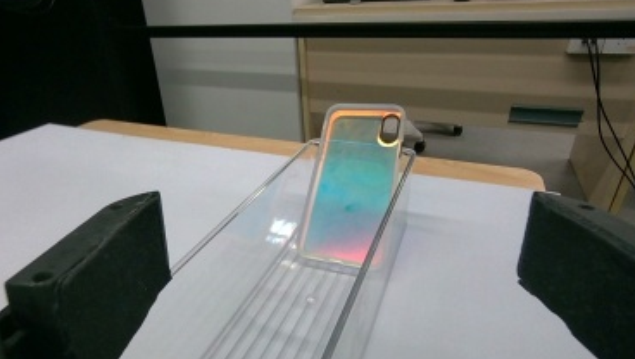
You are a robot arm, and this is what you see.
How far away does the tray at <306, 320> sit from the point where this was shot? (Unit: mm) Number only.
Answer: 255
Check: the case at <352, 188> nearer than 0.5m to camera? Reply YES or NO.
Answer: YES
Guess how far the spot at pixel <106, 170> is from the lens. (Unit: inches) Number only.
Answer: 19.4
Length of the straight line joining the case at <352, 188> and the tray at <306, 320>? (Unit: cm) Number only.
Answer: 12.1
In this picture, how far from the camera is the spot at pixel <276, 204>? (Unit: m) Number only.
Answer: 0.307
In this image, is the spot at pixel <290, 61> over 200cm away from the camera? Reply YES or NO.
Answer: NO
